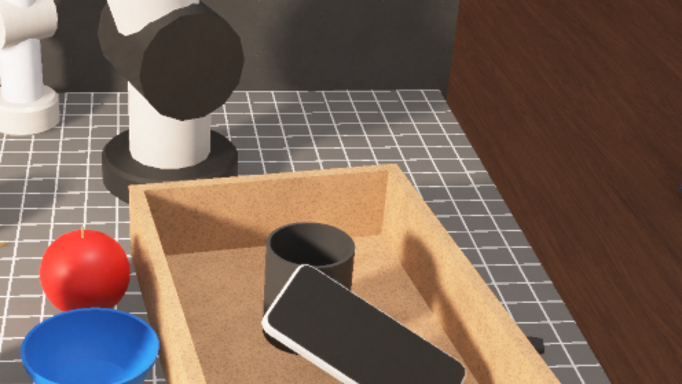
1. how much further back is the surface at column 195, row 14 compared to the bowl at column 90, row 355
15.1 centimeters
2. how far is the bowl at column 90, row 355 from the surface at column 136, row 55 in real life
30.5 centimeters
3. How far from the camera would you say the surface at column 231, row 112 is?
136.1 centimeters
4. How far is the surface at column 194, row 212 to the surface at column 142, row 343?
18.1 centimeters
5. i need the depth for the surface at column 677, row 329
221.8 centimeters
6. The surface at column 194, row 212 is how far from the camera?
104.6 centimeters
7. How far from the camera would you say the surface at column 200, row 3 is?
110.5 centimeters
